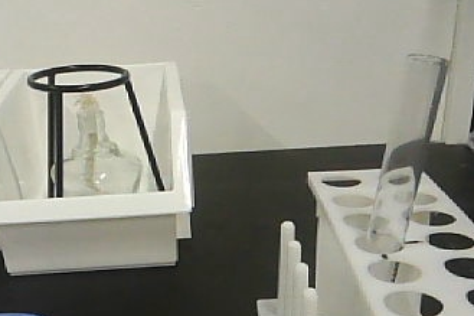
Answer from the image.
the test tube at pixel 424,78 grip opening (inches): 0.7
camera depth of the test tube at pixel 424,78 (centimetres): 27.8
